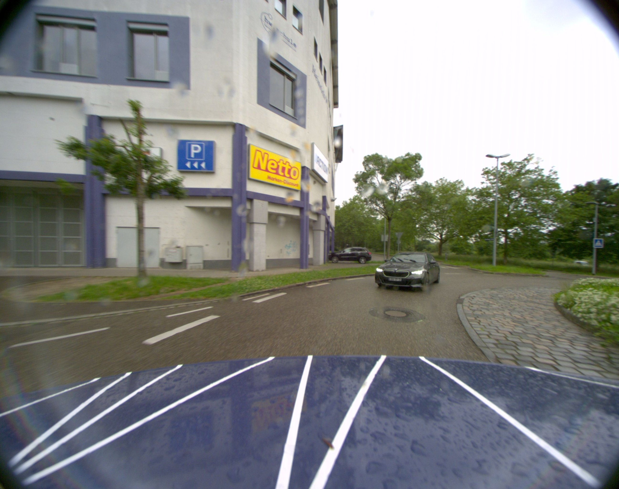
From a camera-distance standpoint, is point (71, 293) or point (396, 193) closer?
point (71, 293)

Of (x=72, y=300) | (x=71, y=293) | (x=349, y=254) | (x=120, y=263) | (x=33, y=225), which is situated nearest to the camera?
(x=72, y=300)

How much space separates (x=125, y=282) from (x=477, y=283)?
50.4ft

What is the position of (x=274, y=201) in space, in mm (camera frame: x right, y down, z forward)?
(-2144, -2671, 12930)

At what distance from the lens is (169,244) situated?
11.5 m

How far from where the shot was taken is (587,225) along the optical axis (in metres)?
22.9

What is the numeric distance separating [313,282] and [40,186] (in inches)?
605

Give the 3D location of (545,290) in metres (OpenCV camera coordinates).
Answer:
(10.13, 1.88, 9.40)

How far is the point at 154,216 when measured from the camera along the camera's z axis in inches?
447

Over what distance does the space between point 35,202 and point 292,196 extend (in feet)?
47.7

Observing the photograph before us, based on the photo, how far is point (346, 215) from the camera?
49.8m

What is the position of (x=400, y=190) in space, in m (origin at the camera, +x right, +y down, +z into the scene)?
(6.76, -4.20, 16.32)

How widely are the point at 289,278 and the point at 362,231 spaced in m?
44.5

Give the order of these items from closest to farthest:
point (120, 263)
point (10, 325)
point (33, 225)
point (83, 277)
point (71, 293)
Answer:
point (10, 325)
point (71, 293)
point (83, 277)
point (120, 263)
point (33, 225)

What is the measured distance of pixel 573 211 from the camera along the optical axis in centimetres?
2299

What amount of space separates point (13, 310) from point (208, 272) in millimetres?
6712

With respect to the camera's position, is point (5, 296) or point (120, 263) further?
point (120, 263)

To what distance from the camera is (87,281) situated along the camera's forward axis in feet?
28.4

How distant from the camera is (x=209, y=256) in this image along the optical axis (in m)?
12.5

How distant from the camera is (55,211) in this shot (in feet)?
41.0

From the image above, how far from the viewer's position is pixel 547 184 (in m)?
22.1

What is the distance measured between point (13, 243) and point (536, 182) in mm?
41807
